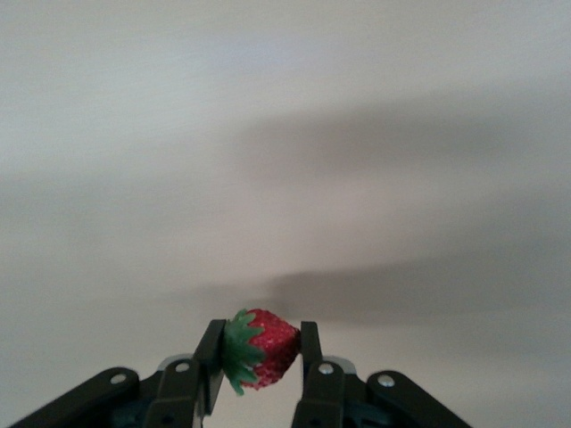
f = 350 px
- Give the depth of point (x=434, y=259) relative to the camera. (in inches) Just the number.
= 7.1
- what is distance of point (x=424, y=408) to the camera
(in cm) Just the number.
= 9.6
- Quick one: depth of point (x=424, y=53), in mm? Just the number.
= 155
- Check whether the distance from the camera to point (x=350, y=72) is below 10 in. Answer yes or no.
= yes
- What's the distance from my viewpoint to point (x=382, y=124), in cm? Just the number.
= 16.5
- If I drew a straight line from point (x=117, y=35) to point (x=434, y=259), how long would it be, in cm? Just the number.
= 19.5
